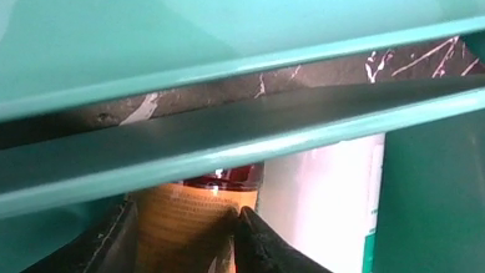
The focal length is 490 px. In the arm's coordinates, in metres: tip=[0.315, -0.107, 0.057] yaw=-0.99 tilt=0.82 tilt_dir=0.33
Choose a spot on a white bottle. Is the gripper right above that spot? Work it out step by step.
White bottle: pixel (318, 193)
Where the gripper would land: (183, 218)
Offset right in the picture ≈ 0.043 m
Offset up in the picture ≈ 0.007 m
Picture right, in the arm's axes = (cos(yaw), sin(yaw)) = (cos(-0.99), sin(-0.99)) = (0.549, -0.836)
Picture up, in the arm's axes = (-sin(yaw), cos(yaw)) = (0.836, 0.549)
Move = offset right × picture right + offset up × picture up = 0.043 × (0.549, -0.836) + 0.007 × (0.836, 0.549) = (0.029, -0.032) m
Goal = tip + move = (0.315, -0.107) + (0.029, -0.032) = (0.344, -0.139) m
Length of the move = √(0.029² + (-0.032)²) = 0.043 m
Lined up (within 0.02 m)? 0.043 ≥ 0.02, so no
